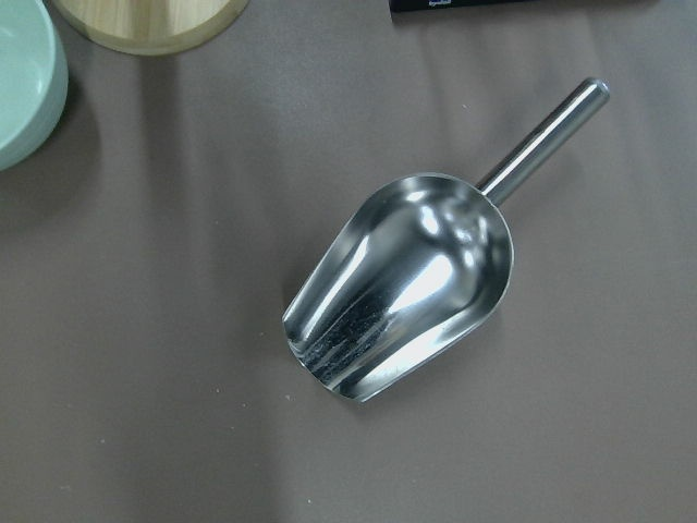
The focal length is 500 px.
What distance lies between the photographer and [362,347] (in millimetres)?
301

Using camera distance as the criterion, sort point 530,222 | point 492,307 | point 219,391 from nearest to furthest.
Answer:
point 492,307
point 219,391
point 530,222

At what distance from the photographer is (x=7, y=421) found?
0.307m

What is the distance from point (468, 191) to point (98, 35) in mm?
265

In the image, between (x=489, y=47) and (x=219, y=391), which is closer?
(x=219, y=391)

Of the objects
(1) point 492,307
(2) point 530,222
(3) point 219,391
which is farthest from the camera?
(2) point 530,222

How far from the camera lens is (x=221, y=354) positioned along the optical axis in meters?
0.317

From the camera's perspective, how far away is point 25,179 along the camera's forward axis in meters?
0.327

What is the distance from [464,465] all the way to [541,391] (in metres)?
0.068

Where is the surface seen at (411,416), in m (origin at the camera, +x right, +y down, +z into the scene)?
(0.038, 0.098, 0.315)

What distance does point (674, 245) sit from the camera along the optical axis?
33.5 cm

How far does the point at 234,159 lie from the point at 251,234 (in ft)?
0.170

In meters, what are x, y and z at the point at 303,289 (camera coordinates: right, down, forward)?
(-0.028, 0.018, 0.306)

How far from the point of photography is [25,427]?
1.007 ft

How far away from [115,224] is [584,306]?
30.8cm

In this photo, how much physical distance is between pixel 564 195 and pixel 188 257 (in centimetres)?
25.1

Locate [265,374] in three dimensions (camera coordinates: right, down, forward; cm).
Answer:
(-5.3, 7.2, 31.6)

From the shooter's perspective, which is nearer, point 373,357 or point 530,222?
point 373,357

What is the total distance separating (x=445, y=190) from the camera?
0.972 feet

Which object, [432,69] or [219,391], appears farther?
[432,69]

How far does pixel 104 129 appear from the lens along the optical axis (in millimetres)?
334

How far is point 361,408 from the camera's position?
0.315 m

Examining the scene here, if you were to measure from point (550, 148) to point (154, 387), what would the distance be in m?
0.279
